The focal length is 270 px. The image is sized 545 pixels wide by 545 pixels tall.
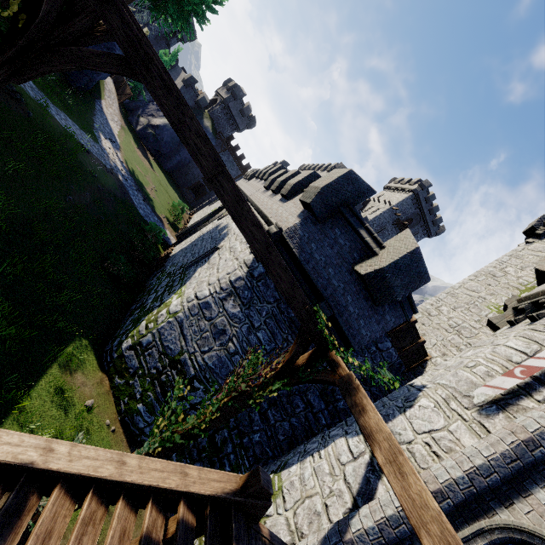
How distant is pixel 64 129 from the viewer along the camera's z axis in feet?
52.4

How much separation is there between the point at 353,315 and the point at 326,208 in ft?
12.4

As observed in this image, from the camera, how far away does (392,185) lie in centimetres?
5778

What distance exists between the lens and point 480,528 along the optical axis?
15.8 ft

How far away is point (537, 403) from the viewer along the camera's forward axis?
591cm

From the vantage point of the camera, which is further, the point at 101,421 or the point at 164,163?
the point at 164,163

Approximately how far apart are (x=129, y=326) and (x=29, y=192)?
697 cm

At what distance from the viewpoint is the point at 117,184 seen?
21.6 m

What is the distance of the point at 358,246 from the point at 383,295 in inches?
69.8

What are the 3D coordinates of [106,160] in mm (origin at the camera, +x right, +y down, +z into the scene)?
(-13737, -9240, 22484)

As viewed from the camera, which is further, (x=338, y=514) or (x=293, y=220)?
(x=293, y=220)

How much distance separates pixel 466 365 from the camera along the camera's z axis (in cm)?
757

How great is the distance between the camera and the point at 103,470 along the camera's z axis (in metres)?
3.58

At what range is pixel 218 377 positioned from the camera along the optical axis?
9594mm

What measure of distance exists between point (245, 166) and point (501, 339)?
5263 centimetres

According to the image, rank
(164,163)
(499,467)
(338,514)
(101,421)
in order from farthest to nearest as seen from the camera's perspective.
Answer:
1. (164,163)
2. (101,421)
3. (338,514)
4. (499,467)

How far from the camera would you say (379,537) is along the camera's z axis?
517 cm

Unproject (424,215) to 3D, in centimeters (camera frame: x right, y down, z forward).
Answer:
(2927, -1107, 5247)

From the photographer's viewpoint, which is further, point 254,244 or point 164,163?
point 164,163

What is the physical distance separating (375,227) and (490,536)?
170ft

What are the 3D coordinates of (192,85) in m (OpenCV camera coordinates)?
(-12.60, -29.58, 43.12)

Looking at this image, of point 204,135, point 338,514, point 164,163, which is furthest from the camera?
point 164,163

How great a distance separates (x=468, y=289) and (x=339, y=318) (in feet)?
28.8
